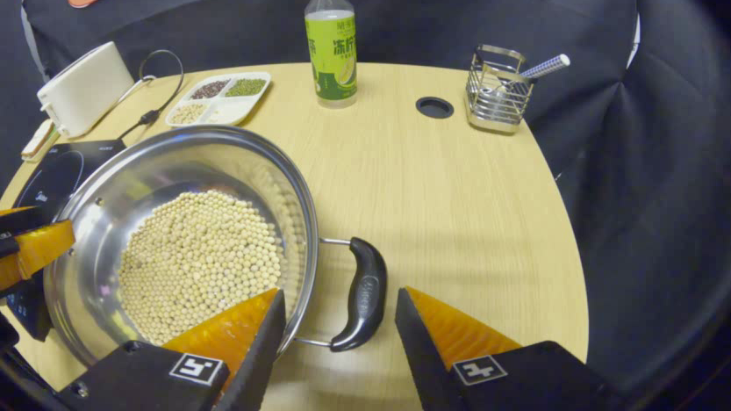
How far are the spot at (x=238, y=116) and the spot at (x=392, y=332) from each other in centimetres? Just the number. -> 36.0
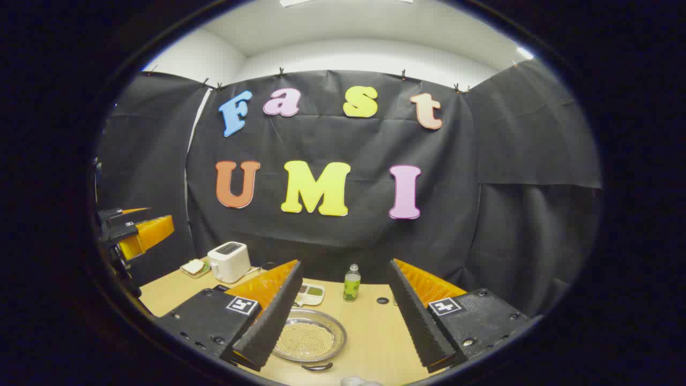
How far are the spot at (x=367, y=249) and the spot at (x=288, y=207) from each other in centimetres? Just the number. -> 48.4
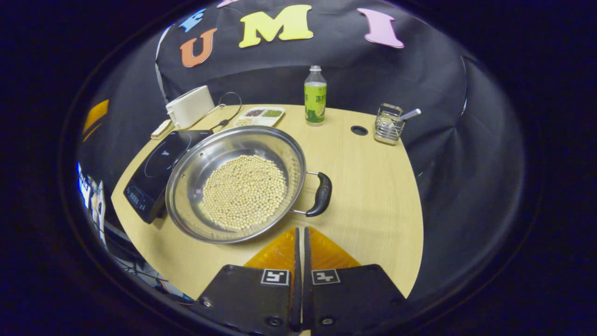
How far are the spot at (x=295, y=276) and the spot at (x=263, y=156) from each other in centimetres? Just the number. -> 28.6
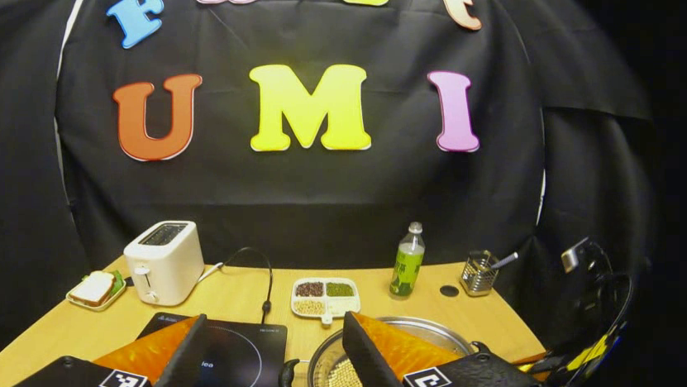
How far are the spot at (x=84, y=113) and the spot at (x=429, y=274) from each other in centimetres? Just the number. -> 122.1
